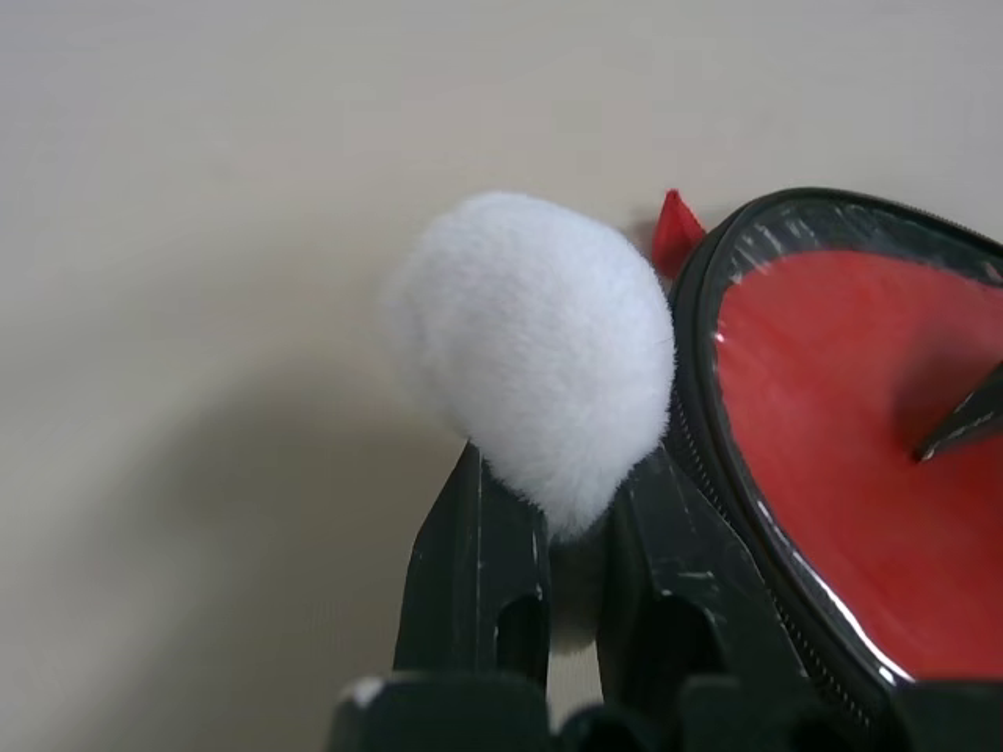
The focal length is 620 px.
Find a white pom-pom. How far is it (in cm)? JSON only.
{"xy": [530, 321], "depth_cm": 6.8}
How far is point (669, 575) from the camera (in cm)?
6.0
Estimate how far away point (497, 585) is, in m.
0.059
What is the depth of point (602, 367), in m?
0.067
